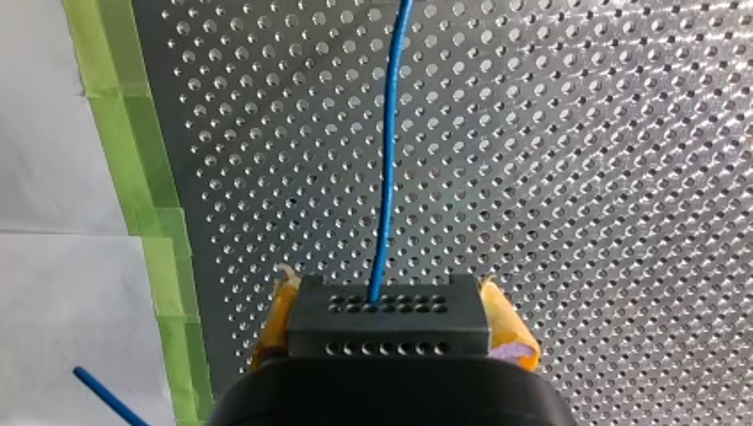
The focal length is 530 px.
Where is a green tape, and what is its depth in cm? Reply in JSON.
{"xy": [100, 18], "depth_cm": 39.0}
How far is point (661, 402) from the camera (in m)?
0.522
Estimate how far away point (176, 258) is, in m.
0.470
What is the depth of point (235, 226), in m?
0.456
